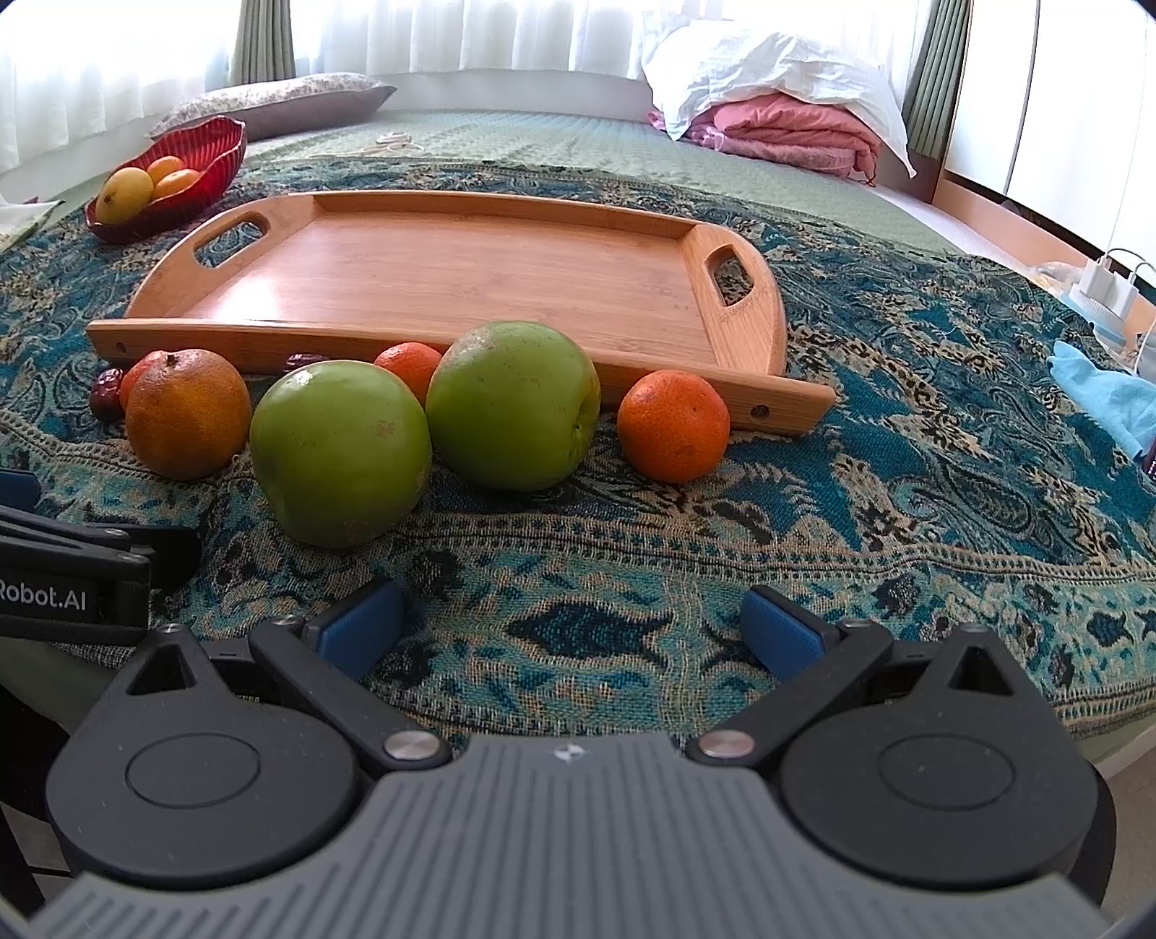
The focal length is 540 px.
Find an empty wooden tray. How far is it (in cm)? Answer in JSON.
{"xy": [449, 282], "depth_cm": 29.3}
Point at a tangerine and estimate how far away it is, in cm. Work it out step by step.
Location: (674, 427)
Edge pixels: (621, 400), (724, 452)
Span in the image = sqrt((724 - 621)^2 + (452 - 400)^2) = 115 px
Physical span ≈ 4.1 cm
Depth = focal length * physical span / span in the image = 540 * 4.1 / 115 = 19.3 cm
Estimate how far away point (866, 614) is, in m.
0.146
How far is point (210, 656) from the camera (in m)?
0.072
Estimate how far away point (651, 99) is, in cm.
142.6
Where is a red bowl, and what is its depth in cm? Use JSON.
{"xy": [217, 145], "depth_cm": 49.0}
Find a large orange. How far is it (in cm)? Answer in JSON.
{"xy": [188, 412], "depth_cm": 14.9}
